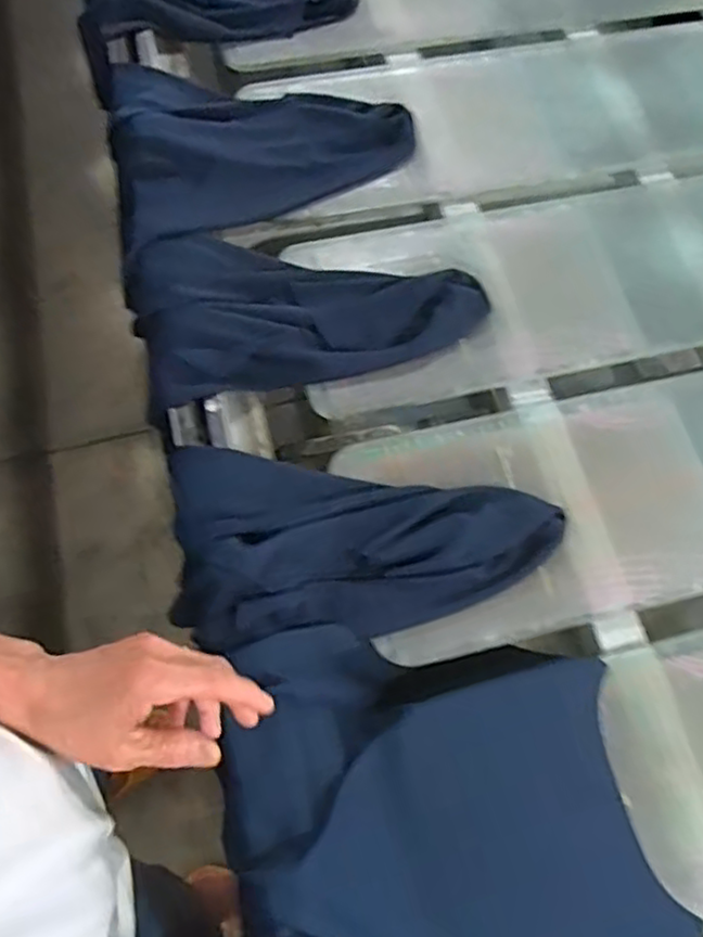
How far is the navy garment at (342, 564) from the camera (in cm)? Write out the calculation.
Edge pixels: (171, 481), (564, 535)
Physical size: about 32.4 cm
Apparent size = sqrt((564 - 171)^2 + (535 - 481)^2) = 397 px
Focal length: about 730 px
Depth = focal length * physical size / apparent size = 730 * 32.4 / 397 = 59.6 cm
